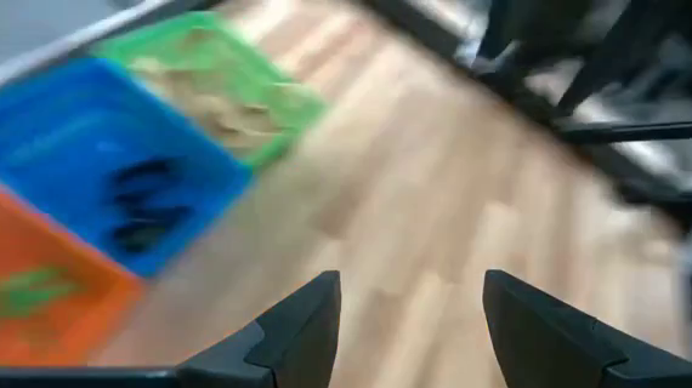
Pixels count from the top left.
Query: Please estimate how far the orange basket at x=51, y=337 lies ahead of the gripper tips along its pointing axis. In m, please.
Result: Approximately 0.113 m.
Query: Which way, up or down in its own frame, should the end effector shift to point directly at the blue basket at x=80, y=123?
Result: Up.
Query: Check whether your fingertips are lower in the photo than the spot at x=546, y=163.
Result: Yes.
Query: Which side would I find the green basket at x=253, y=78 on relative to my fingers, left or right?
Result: Left.
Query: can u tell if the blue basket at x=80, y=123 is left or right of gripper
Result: Left.
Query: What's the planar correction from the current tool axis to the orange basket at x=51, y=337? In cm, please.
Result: 22.4 cm to the left and 10.1 cm down.
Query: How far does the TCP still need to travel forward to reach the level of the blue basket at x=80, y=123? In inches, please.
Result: Approximately 8.7 in.
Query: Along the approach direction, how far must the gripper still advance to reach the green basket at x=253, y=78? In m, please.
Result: Approximately 0.320 m.
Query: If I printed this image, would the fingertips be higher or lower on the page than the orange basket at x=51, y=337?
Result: Higher.
